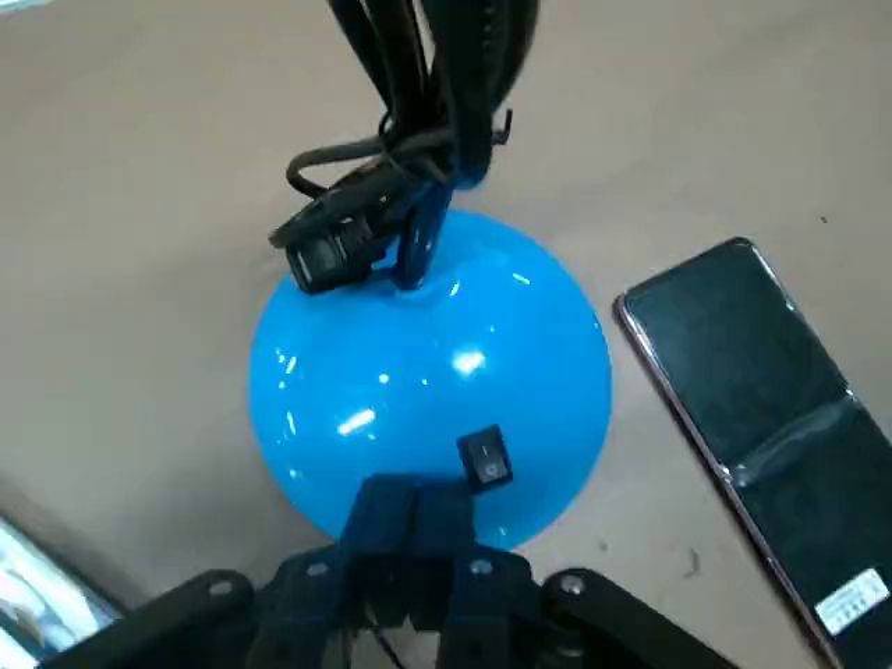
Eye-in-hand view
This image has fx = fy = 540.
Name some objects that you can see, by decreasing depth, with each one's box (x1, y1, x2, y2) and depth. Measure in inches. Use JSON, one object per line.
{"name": "black smartphone", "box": [616, 238, 892, 669], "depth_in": 8.5}
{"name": "blue desk lamp", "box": [249, 0, 610, 548], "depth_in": 8.1}

